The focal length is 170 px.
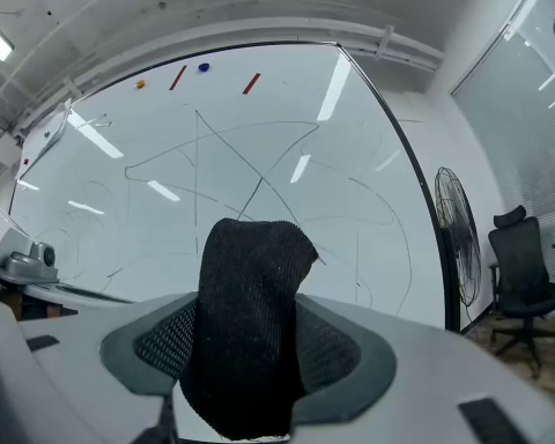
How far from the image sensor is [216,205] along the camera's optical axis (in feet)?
0.825

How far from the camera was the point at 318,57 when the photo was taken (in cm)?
35.5

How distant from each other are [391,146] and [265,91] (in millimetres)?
278

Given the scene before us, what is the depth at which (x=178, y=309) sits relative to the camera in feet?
0.261

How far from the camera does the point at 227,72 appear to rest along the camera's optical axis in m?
0.316

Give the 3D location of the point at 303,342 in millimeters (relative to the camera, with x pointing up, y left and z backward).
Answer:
(-70, -17, -93)

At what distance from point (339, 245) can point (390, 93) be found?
7.159 ft

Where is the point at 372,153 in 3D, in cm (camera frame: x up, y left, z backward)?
(12.3, -18.1, -29.9)

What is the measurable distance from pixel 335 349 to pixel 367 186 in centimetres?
27.3

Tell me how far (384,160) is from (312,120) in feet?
0.500

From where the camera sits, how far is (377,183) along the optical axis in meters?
0.286

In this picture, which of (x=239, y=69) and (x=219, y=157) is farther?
(x=239, y=69)

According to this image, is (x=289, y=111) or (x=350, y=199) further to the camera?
(x=289, y=111)

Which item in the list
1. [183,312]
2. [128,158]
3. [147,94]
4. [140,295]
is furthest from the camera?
[147,94]

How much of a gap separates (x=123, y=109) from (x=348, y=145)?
52.0 centimetres

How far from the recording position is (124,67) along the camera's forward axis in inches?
29.73

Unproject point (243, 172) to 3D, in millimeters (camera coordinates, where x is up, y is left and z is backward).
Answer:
(78, 53, -266)

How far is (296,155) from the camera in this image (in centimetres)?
28.1

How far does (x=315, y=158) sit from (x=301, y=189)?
2.43 inches

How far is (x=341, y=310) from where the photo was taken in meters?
0.087

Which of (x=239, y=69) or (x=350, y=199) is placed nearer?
(x=350, y=199)

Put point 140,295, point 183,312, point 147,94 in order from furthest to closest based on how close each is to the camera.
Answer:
1. point 147,94
2. point 140,295
3. point 183,312

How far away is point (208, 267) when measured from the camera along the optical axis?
104 mm
